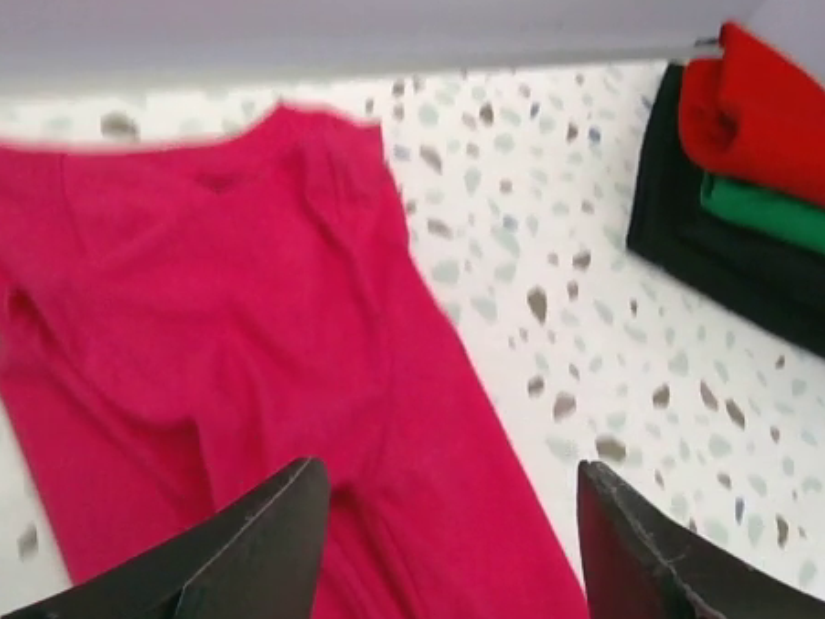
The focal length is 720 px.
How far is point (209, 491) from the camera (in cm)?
30.5
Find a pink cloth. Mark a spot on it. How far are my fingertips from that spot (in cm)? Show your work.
Where the fingertips would meet: at (449, 475), depth ≈ 14.8 cm
Pink cloth: at (214, 314), depth ≈ 35.0 cm
Forward = object depth − fingertip depth = 35.0 − 14.8 = 20.2 cm
Right of the fingertips ≈ -12.7 cm
Down from the fingertips ≈ -4.6 cm
Total distance = √(forward² + right² + down²) = √(20.2² + (-12.7)² + (-4.6)²) = 24.3 cm
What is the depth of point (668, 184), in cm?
52.8
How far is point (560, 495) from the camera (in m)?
0.396
